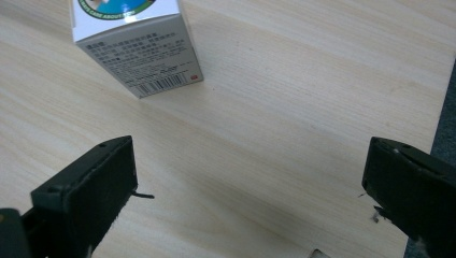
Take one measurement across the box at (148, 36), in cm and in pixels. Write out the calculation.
Physical span ≈ 4.4 cm
Opposite edges: (89, 54), (186, 26)
Span in the image = √((186 − 89)² + (54 − 26)²) = 101 px
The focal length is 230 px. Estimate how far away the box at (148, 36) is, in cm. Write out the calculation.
Distance from the camera = focal length × physical span / span in the image = 230 × 4.4 / 101 = 10.0 cm
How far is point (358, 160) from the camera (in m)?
0.14
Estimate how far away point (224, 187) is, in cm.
14.0
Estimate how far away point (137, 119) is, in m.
0.15
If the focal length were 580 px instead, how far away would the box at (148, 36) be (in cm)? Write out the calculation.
Distance from the camera = focal length × physical span / span in the image = 580 × 4.4 / 101 = 25.3 cm
